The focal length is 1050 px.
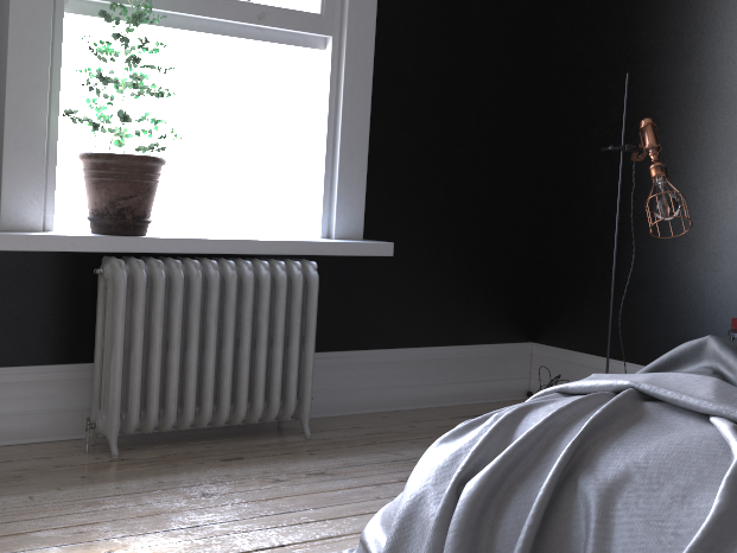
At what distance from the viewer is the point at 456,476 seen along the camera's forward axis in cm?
258

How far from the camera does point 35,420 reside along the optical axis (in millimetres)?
4451

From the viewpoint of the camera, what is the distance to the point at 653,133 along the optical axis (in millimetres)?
4729

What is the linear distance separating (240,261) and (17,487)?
1.40m

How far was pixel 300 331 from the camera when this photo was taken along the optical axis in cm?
494

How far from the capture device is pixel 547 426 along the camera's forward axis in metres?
2.61

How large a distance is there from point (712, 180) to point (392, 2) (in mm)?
1839

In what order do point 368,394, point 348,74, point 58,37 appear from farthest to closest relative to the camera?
point 368,394
point 348,74
point 58,37

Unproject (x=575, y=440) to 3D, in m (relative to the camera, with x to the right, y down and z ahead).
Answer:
(0.47, 0.38, 2.49)

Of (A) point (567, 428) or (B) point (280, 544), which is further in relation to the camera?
(B) point (280, 544)

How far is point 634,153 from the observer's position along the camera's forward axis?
485 centimetres

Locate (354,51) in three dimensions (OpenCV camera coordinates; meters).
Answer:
(-0.07, -1.11, 5.14)

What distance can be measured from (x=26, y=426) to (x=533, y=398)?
239cm

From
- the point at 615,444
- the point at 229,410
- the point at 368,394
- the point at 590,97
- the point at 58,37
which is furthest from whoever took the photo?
the point at 590,97

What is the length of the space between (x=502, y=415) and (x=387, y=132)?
9.63ft

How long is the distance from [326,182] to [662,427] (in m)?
2.89

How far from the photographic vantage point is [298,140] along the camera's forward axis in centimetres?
548

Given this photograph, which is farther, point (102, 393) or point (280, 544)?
point (102, 393)

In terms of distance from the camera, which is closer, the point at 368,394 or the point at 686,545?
the point at 686,545

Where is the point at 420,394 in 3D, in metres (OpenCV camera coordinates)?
(0.28, 0.64, 5.75)

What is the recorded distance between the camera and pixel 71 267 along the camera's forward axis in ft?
14.8

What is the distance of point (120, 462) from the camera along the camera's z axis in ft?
14.0

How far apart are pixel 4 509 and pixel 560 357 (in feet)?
11.3
